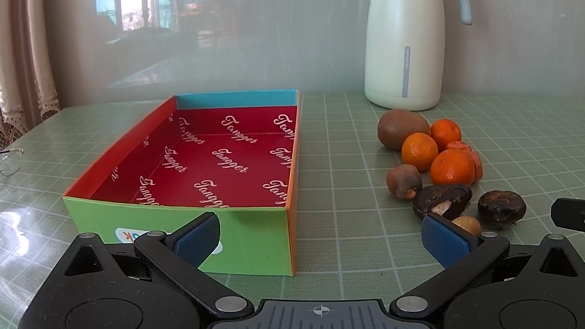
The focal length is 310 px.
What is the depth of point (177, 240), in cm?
9.4
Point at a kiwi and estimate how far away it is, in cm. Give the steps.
Position in the image: (396, 125)
Endpoints: (378, 138), (422, 116)
Size in pixels = √((422 - 378)² + (138 - 116)²) = 49 px
Physical size ≈ 5.5 cm
Depth = focal length · physical size / size in pixels = 310 · 5.5 / 49 = 34.8 cm
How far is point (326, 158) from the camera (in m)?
0.333
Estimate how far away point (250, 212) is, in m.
0.157
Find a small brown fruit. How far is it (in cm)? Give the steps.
Position in the image: (403, 180)
Endpoints: (389, 190), (420, 174)
Size in pixels = √((420 - 389)² + (190 - 174)²) = 35 px
Physical size ≈ 2.9 cm
Depth = focal length · physical size / size in pixels = 310 · 2.9 / 35 = 25.7 cm
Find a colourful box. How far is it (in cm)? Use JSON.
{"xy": [222, 152], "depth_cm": 33.9}
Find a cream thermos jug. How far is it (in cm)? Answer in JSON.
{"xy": [405, 41], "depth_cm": 41.9}
